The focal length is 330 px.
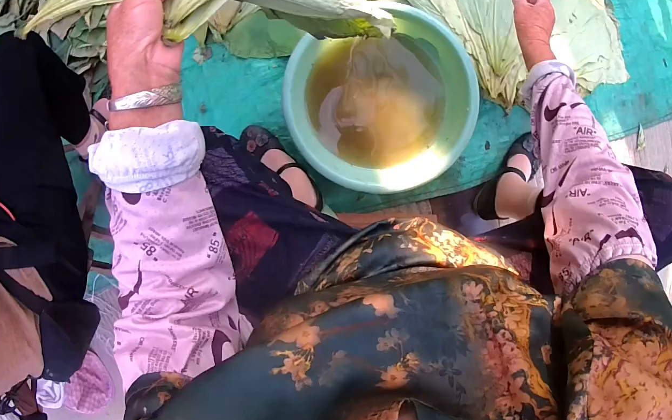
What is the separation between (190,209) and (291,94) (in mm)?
384

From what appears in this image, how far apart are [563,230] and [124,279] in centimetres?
39.7

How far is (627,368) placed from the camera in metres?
0.106

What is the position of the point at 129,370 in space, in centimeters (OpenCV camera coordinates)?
(-17.5, 13.3, 21.2)

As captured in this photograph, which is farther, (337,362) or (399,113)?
(399,113)

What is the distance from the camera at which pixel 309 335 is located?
22.7 cm

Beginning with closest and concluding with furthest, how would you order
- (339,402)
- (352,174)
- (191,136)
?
(339,402)
(191,136)
(352,174)

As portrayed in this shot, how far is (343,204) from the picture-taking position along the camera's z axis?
694mm

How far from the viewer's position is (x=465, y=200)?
2.167ft

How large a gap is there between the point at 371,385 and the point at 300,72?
52.6 cm

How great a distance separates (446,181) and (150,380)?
24.14 inches

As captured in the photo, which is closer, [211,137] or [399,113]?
[211,137]

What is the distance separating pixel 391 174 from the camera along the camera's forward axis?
59.3 cm

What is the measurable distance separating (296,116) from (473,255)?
15.69 inches

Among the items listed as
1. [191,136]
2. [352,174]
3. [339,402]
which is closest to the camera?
[339,402]

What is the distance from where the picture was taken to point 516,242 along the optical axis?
0.366 meters

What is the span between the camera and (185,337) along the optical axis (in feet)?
0.776

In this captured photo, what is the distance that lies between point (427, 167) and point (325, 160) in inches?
7.24

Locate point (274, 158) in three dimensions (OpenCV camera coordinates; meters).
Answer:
(-0.116, -0.097, 0.616)

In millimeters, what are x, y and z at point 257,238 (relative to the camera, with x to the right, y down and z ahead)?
(-81, 29, 331)

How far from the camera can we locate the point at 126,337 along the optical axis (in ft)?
0.760

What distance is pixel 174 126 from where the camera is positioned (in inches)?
8.29
